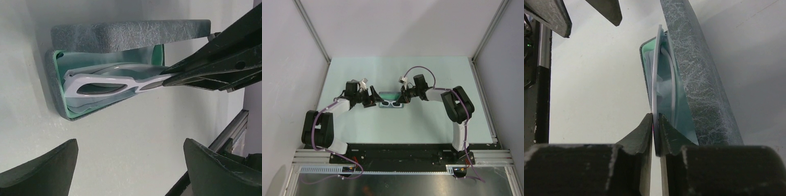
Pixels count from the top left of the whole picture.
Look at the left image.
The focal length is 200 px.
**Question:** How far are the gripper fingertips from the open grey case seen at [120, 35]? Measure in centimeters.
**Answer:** The Euclidean distance from the gripper fingertips to the open grey case seen at [120, 35] is 7.3 centimeters.

